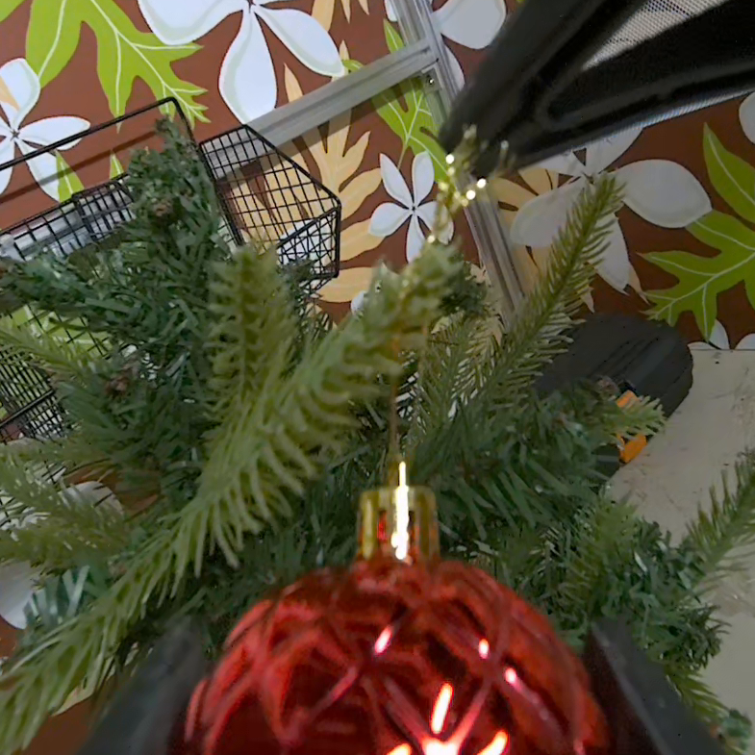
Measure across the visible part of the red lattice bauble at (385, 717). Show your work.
Real size ≈ 4.6 cm
Edges: (186, 717), (604, 717)
Size in pixels = 604 - 186 = 418 px
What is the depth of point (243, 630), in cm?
7.9
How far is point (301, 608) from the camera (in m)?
0.076
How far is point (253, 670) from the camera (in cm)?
7.2
